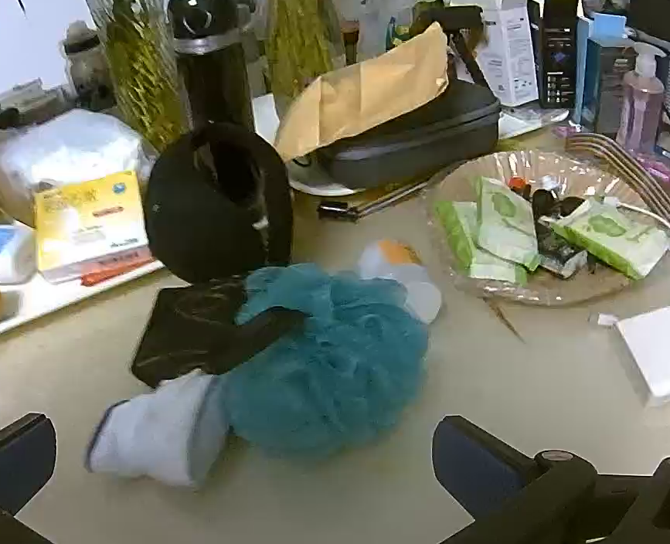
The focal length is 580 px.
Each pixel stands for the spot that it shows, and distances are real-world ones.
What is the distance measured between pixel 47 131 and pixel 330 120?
1.092 ft

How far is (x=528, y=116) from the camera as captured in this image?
72.9cm

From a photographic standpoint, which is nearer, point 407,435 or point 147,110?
point 407,435

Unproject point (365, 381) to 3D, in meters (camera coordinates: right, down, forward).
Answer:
(0.017, 0.060, 0.318)

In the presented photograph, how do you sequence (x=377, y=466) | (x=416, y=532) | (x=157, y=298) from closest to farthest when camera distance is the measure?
(x=416, y=532), (x=377, y=466), (x=157, y=298)

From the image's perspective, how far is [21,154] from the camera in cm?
58.1

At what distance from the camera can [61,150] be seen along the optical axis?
1.892ft

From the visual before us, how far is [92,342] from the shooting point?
0.47 m

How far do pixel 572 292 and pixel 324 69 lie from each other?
43.9 centimetres

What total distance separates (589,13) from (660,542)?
77.9cm

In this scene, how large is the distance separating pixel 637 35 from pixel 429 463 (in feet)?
2.05

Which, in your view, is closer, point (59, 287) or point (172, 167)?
point (172, 167)

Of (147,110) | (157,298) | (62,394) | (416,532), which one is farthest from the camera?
(147,110)

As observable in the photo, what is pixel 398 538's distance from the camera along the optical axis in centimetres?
32.6

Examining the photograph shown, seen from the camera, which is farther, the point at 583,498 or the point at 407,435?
the point at 407,435

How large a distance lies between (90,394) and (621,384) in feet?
1.36

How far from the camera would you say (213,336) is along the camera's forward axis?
42.9 cm

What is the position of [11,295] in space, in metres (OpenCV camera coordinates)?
(-0.317, 0.023, 0.507)

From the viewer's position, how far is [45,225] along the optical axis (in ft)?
1.72

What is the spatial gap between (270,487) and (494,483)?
28.4 cm

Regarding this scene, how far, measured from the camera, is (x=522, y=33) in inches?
27.22

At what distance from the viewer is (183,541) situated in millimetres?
328

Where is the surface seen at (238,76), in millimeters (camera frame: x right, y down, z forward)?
(-84, -179, 501)
